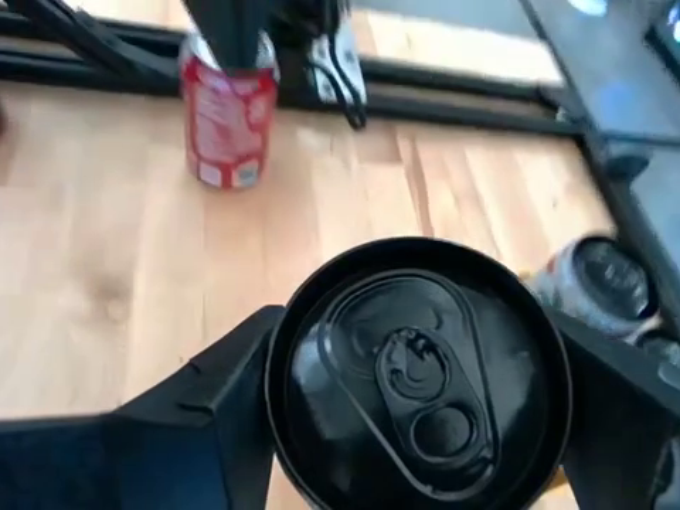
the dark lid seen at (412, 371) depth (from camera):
0.081 metres
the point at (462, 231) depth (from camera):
0.445 metres
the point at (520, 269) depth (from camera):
0.439 metres
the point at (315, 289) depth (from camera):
0.091 metres
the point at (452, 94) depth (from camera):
0.549 metres
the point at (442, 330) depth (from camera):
0.086 metres
